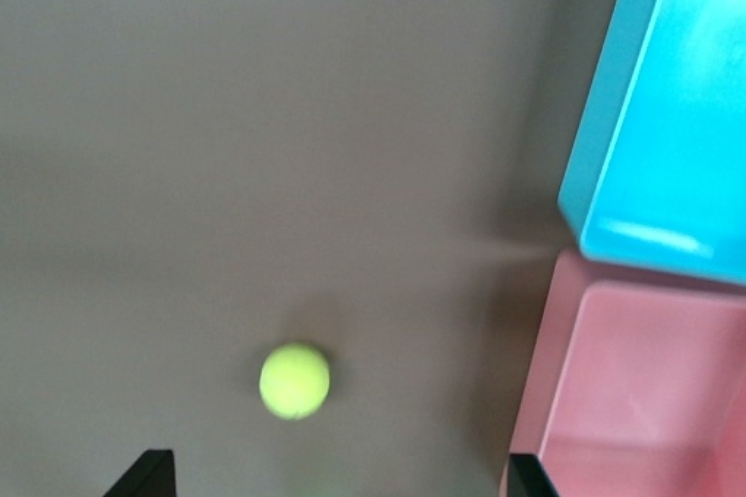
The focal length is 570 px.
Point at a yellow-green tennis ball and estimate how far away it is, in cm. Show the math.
Pixel: (294, 374)
Edge pixels: (294, 344), (294, 418)
Apparent span = 418 - 344 = 74 px
Real span ≈ 7.1 cm
Distance = focal length × real span / apparent span = 570 × 7.1 / 74 = 54.7 cm
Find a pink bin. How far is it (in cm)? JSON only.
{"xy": [677, 410], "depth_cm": 59.8}
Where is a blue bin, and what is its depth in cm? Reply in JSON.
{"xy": [707, 170], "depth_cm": 50.4}
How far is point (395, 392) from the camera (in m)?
0.594
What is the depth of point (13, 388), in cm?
59.4
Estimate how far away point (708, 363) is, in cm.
57.6
